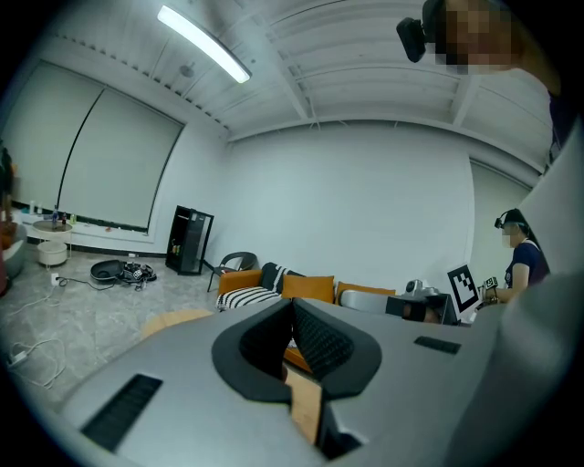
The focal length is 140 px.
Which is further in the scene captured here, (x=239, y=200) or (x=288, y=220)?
(x=239, y=200)

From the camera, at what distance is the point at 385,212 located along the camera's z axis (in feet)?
4.28

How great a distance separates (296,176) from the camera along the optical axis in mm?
1900

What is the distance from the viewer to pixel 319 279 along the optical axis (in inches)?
54.56

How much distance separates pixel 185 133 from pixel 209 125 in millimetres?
577

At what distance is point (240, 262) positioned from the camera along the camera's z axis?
2078 mm

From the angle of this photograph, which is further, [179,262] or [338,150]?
[179,262]

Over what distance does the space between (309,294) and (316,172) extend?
1.50 metres

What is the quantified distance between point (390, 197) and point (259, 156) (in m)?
2.23

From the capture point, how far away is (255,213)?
7.092 ft

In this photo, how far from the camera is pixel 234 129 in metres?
2.58

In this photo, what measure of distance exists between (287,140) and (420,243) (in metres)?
2.38

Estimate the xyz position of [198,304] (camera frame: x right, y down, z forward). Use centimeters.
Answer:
(-114.6, 90.1, 139.8)

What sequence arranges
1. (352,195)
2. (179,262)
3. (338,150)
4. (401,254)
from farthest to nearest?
(179,262), (338,150), (352,195), (401,254)

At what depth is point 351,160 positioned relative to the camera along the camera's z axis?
1.55m

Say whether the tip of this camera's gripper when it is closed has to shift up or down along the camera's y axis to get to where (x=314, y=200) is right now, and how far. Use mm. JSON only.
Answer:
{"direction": "up", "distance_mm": 451}

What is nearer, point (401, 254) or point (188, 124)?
point (401, 254)

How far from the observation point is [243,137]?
2.54m

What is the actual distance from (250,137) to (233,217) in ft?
6.03

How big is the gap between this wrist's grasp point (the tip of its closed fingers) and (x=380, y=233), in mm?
1508

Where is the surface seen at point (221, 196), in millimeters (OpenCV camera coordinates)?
(-1501, -746, 2723)

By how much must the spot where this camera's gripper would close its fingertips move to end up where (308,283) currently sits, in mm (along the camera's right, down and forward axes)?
(172, 486, 1262)

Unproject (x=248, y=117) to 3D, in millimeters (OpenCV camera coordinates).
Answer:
(-823, -2201, 2148)

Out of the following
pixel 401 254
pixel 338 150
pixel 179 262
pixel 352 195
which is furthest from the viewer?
pixel 179 262

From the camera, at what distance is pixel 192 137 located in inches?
85.04

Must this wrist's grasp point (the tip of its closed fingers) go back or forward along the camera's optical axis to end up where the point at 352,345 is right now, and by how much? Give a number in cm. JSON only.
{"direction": "back", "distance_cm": 5.7}

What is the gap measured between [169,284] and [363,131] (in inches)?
135.62
